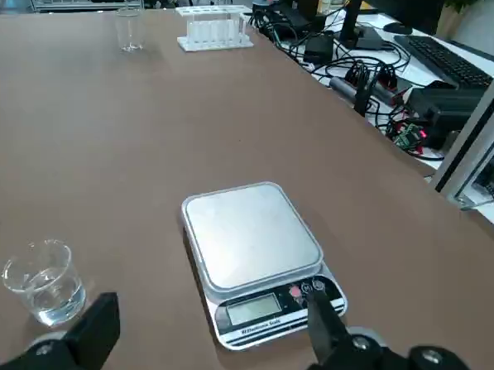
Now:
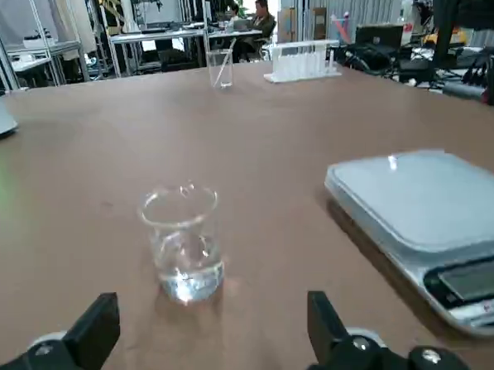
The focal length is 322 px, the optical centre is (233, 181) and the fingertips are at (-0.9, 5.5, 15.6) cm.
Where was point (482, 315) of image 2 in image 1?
[238, 338]
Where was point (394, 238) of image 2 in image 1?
[205, 278]
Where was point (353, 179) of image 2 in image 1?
[198, 216]
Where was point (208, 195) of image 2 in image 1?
[65, 251]
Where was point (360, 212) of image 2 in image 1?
[193, 249]
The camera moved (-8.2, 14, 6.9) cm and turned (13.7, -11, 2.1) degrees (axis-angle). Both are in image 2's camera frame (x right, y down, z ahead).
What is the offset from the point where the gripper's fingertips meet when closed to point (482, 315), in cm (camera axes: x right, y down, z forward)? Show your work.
Same point in image 1: (238, 338)
Lens distortion: small
Corrected for the turn = (238, 338) rotated by (-13.7, 11, -2.1) degrees = (316, 453)
Shift in x = 316 - 482 = -166 px
Pixels from centre = 316 - 233 = 83 px
Depth = (focal length * move right - pixels from centre * move ahead) / shift = (322 * (-8.2) - 83 * 6.9) / (-166) = (-2640.4 - 572.7) / (-166) = -3213.1 / (-166) = 19.4 cm
Right of the camera: about 15.2 cm
Down from the camera: about 8.2 cm
From the fingertips = (right, down, depth) - fingertips = (15.2, 8.2, 19.4) - (-0.9, 5.5, 15.6) = (16.1, 2.7, 3.8) cm
Between the fingers? no
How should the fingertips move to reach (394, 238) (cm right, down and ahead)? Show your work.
Same point in image 1: (205, 278)
Lens distortion: small
Corrected for the turn = (205, 278) rotated by (-13.7, 11, -2.1) degrees = (273, 371)
Shift in y = 371 - 238 = 133 px
Pixels from centre = 371 - 181 = 190 px
Depth = (focal length * move down - pixels from centre * move ahead) / shift = (322 * 14 - 190 * 6.9) / 133 = (4508 - 1311) / 133 = 3197 / 133 = 24.0 cm
Right of the camera: about 12.1 cm
Down from the camera: about 4.4 cm
From the fingertips = (right, down, depth) - fingertips = (12.1, 4.4, 24.0) - (-0.9, 5.5, 15.6) = (13.0, -1.1, 8.4) cm
Between the fingers? no
